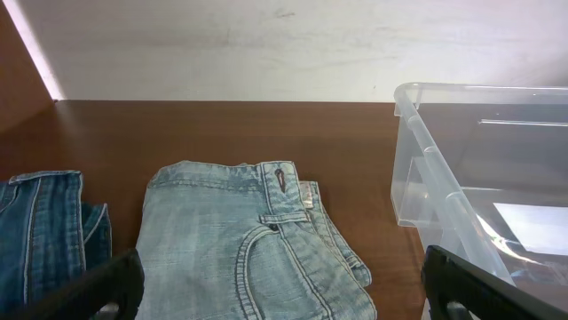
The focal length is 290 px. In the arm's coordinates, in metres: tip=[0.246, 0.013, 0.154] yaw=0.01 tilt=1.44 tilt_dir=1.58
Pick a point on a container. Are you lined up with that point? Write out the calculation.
Container: pixel (480, 187)
Where the gripper would land if lowered vertically: below the picture
Gap right in the picture ~ 0.248 m
Gap up in the picture ~ 0.226 m
Picture right, in the arm's axes = (cos(yaw), sin(yaw)) = (cos(0.01), sin(0.01)) = (1.000, 0.010)
Picture up, in the arm's axes = (-sin(yaw), cos(yaw)) = (-0.010, 1.000)
Move = gap right * picture right + gap up * picture up = 0.248 * (1.000, 0.010) + 0.226 * (-0.010, 1.000) = (0.246, 0.228) m
New position = tip + move = (0.246, 0.013) + (0.246, 0.228) = (0.492, 0.241) m
Length of the move = sqrt(0.246**2 + 0.228**2) = 0.335 m
Lined up (within 0.02 m)? 0.335 >= 0.02, so no
